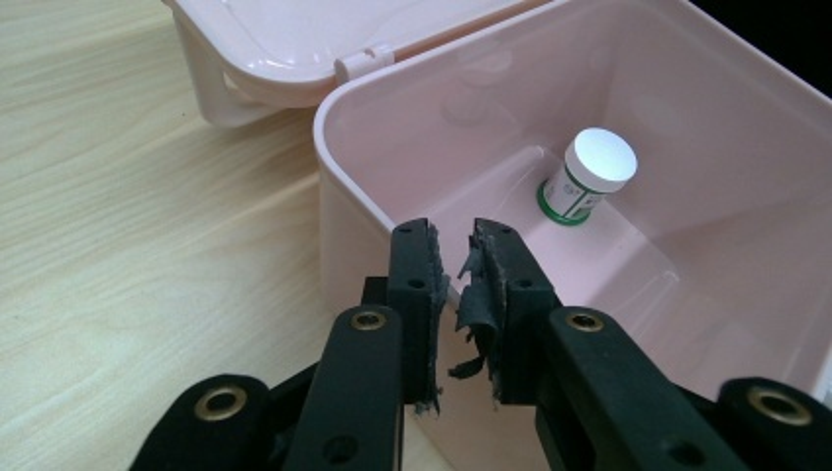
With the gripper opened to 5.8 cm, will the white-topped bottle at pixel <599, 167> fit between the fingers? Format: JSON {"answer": true}
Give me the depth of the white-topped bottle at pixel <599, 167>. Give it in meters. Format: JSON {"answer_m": 0.246}
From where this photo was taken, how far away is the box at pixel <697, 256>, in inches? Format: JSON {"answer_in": 10.8}
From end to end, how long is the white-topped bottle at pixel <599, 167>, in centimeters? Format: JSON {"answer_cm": 6.3}
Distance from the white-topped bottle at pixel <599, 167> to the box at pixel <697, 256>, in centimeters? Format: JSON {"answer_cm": 9.6}
